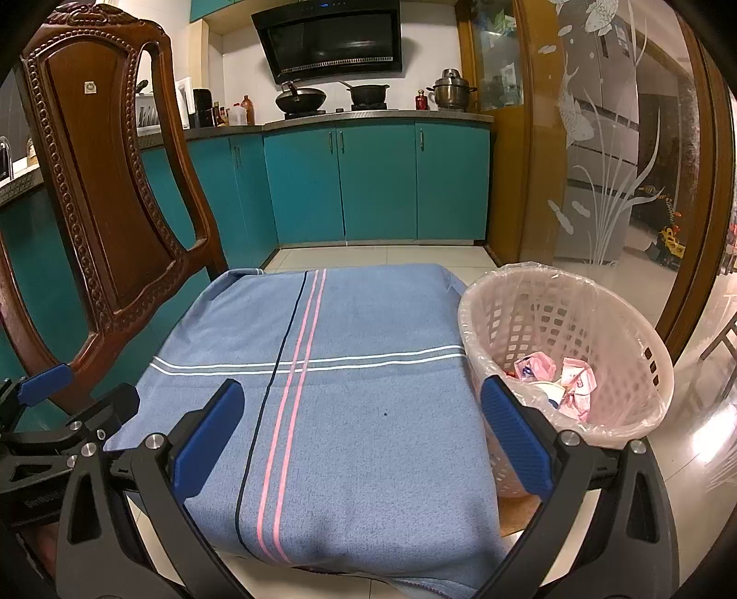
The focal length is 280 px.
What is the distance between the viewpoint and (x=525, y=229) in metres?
1.051

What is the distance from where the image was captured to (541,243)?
0.919 metres

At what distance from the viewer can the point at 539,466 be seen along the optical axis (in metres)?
0.055

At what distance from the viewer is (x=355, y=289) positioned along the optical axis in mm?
430

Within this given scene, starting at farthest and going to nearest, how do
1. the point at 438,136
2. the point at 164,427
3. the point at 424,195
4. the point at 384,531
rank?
the point at 424,195 > the point at 438,136 > the point at 164,427 > the point at 384,531

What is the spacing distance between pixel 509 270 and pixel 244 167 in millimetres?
1286

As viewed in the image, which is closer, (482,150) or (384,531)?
(384,531)

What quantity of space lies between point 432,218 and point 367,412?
1.441m

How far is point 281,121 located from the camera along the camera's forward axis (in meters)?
1.259

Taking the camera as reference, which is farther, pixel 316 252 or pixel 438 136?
pixel 316 252

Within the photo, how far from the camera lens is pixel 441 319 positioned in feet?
1.155

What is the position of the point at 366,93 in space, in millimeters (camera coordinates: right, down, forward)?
(12, -1193, 1333)

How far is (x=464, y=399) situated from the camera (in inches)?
9.55

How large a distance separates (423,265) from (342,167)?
1.146 meters

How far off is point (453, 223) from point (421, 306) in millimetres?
1300

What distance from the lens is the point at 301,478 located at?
188 mm

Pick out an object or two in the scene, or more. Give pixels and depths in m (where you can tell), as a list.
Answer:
- pink lattice wastebasket (645, 369)
- etched glass door (607, 152)
- blue striped cloth (349, 396): 0.259 m

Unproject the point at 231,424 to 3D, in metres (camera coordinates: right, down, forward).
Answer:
(-0.048, 0.045, 0.086)
